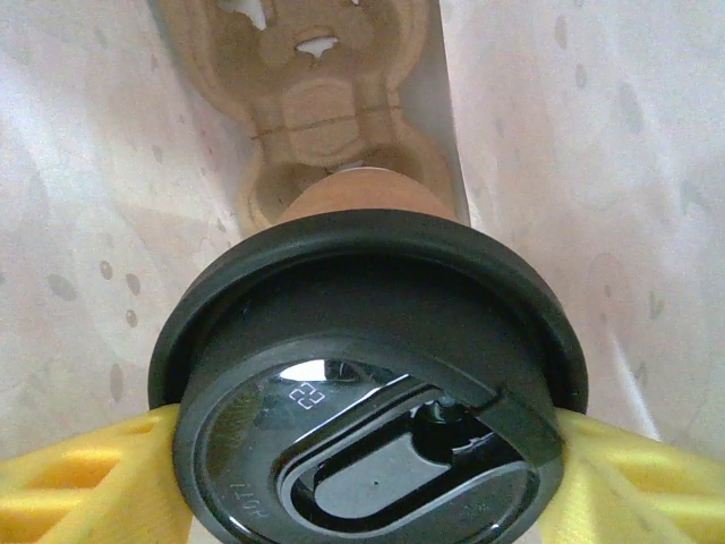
**Next: depth of point (154, 115) minus depth of point (423, 468). Report lengths in centimeters. Return JSON.**
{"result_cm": 8.9}

**Looking at this photo, what's the depth of point (283, 130), in centimeters? Return JSON.**
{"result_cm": 20.2}

**point (263, 487) vs point (343, 120), which is further away
Return JSON.**
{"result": "point (343, 120)"}

**Could you estimate how far point (205, 382) is from the camera, in centimeters? Return JSON.**
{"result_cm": 6.9}

**Please compute the straight-line distance between point (283, 130) and point (263, 487). Report lengths in centimeters. Return JSON.**
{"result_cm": 16.1}

**How far away from the viewer does point (354, 269) sit, in centimeters? Return JSON.**
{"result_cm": 7.4}

